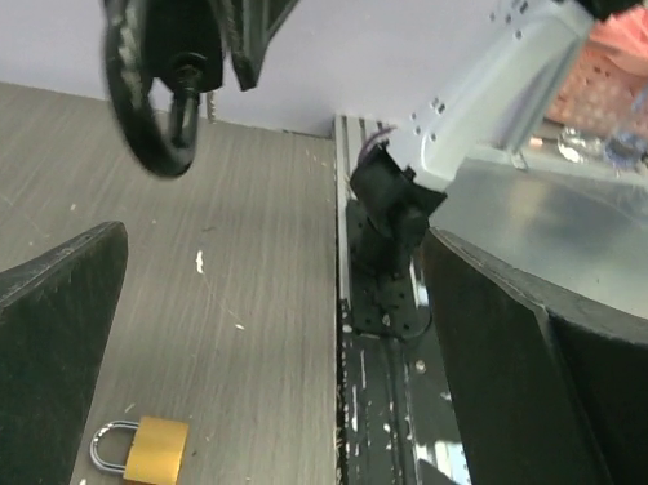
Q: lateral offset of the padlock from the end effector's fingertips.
To line the gripper up with the padlock, it needs to move 3.6 inches left.
